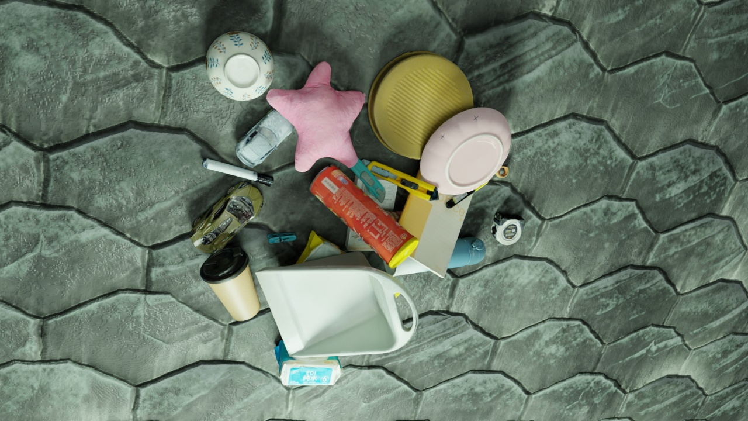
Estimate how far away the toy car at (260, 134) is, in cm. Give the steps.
Edges: (240, 161), (284, 117)
True span across the line of sight ≈ 11.0 cm
Apparent span = √((284 − 240)² + (161 − 117)²) = 62 px
Focal length ≈ 540 px
Depth = focal length × true span / apparent span = 540 × 11.0 / 62 = 95.8 cm
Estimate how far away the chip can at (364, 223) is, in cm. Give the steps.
Edges: (318, 173), (407, 256)
True span across the line of sight ≈ 22.3 cm
Apparent span = √((407 − 318)² + (256 − 173)²) = 122 px
Depth = focal length × true span / apparent span = 540 × 22.3 / 122 = 98.7 cm
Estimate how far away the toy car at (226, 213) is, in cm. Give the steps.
Edges: (195, 247), (257, 187)
True span across the line of sight ≈ 15.9 cm
Apparent span = √((257 − 195)² + (247 − 187)²) = 86 px
Depth = focal length × true span / apparent span = 540 × 15.9 / 86 = 99.8 cm
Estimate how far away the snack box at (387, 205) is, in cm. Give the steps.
Edges: (380, 179), (369, 251)
True span across the line of sight ≈ 14.6 cm
Apparent span = √((380 − 369)² + (251 − 179)²) = 73 px
Depth = focal length × true span / apparent span = 540 × 14.6 / 73 = 108.0 cm
